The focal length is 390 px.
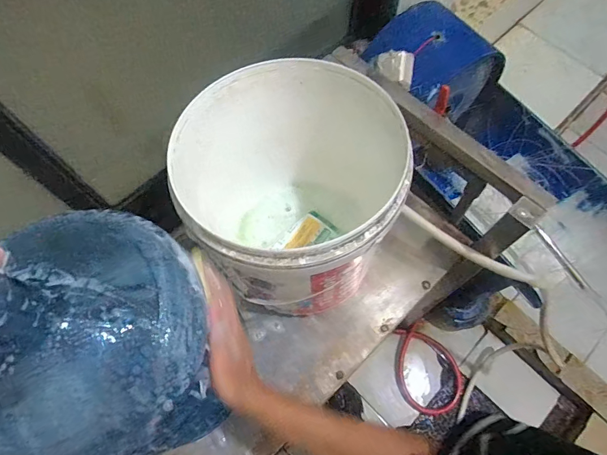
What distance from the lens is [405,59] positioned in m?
0.747

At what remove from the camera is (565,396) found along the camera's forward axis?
1.288m

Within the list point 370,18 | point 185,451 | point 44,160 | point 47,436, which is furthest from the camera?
point 370,18

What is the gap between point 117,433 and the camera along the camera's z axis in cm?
34.1

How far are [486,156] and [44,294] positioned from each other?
0.599 meters

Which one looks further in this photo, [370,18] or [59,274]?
[370,18]

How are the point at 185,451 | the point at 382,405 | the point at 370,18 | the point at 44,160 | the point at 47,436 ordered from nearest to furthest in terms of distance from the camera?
the point at 47,436 → the point at 44,160 → the point at 185,451 → the point at 370,18 → the point at 382,405

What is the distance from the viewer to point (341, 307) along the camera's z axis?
0.748 m

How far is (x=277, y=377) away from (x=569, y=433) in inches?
45.45

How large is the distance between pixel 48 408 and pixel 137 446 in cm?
8.1

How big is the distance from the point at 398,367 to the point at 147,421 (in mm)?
1185

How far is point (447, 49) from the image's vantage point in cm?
80.3

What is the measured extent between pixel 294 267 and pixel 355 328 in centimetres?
34.1

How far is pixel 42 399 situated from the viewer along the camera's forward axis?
0.326 meters

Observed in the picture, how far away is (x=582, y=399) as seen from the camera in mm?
1282

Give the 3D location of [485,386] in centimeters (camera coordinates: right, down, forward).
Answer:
(62.2, 54.3, 134.6)

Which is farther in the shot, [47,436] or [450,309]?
[450,309]

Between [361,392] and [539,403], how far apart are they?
1.890 ft

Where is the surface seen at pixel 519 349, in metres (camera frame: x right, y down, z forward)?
(0.737, 0.415, 1.346)

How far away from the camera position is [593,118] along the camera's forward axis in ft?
6.305

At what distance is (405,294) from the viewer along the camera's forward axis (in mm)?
742

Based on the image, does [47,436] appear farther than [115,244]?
No

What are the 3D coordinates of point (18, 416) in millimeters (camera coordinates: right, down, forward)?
(-234, 155, 324)
